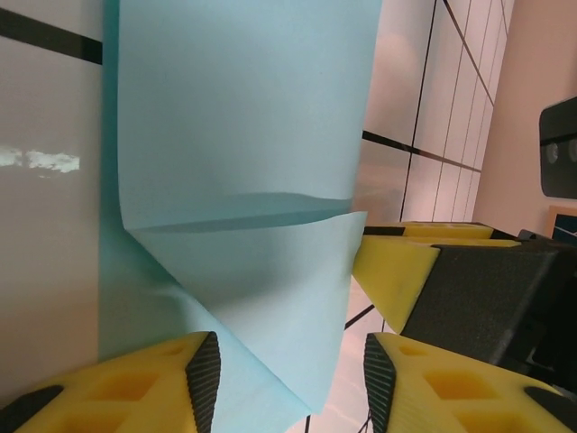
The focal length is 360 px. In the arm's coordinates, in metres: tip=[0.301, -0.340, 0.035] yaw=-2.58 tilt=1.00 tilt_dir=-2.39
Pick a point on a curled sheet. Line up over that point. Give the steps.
Curled sheet: at (243, 94)
Where the gripper would land: (226, 321)
Offset right in the picture: about 0.011 m
Offset up in the picture: about 0.064 m
Picture right, in the arm's axes = (cos(yaw), sin(yaw)) = (cos(-2.58), sin(-2.58)) = (-0.846, -0.533)
Picture up, in the arm's axes = (-sin(yaw), cos(yaw)) = (0.533, -0.846)
Move = offset right * picture right + offset up * picture up = 0.011 * (-0.846, -0.533) + 0.064 * (0.533, -0.846) = (0.025, -0.060) m
Goal = tip + move = (0.301, -0.340) + (0.025, -0.060) = (0.326, -0.400) m
Distance to move = sqrt(0.025^2 + (-0.060)^2) = 0.065 m
Already lined up (within 0.02 m)? 0.065 >= 0.02, so no
